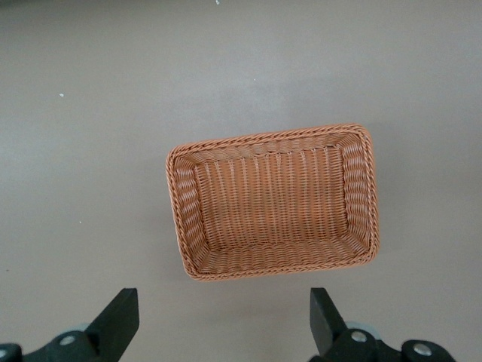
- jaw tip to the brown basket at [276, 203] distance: 16in
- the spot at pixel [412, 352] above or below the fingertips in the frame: below
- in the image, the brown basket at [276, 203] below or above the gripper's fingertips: above
